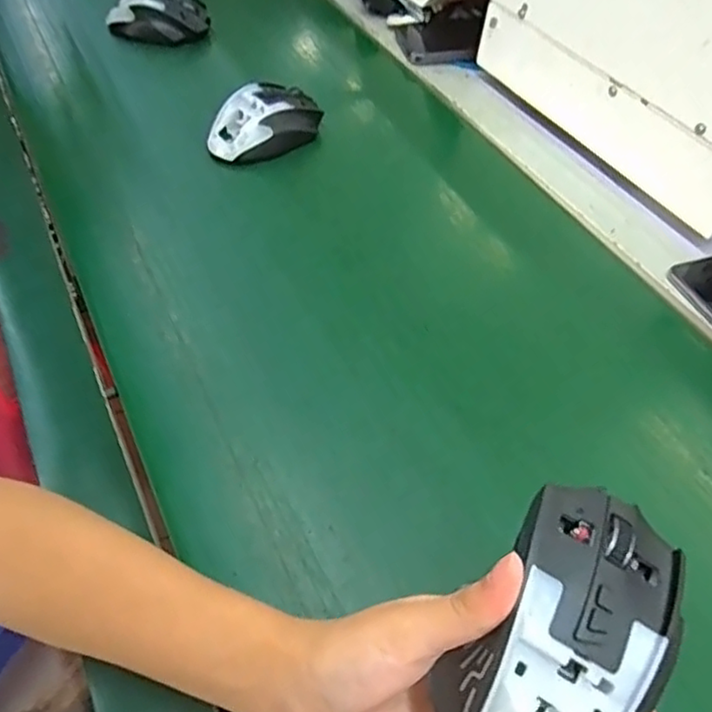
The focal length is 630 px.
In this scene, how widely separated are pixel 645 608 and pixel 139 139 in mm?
862

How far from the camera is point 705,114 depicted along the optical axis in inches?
19.52

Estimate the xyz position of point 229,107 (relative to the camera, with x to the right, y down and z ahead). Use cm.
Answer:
(-11.9, -23.2, 58.9)

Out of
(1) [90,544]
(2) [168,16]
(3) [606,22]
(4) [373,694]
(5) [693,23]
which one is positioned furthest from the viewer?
(2) [168,16]

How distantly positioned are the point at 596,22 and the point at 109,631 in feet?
1.896

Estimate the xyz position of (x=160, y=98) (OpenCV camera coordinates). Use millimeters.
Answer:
(-261, -341, 831)

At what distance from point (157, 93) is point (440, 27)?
1.209 ft

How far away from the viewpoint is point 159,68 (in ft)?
2.581

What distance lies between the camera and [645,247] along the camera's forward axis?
52.9 centimetres

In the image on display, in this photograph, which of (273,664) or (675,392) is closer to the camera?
(273,664)

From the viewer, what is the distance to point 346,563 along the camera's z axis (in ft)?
1.148

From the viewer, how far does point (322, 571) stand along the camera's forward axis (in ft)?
1.135

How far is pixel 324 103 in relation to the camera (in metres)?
0.873

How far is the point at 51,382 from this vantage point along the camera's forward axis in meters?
0.415

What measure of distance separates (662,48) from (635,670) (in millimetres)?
479

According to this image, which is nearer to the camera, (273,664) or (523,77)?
(273,664)

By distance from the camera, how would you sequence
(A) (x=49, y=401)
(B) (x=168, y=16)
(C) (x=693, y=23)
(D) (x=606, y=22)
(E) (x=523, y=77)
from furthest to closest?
(B) (x=168, y=16)
(E) (x=523, y=77)
(D) (x=606, y=22)
(C) (x=693, y=23)
(A) (x=49, y=401)

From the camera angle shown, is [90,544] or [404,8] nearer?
[90,544]

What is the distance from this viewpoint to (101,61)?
30.11 inches

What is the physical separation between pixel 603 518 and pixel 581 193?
1.330ft

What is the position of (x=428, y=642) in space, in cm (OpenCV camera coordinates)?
(2.5, 10.1, 22.4)

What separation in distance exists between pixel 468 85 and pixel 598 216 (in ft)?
0.814

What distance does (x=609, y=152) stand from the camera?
0.584 m
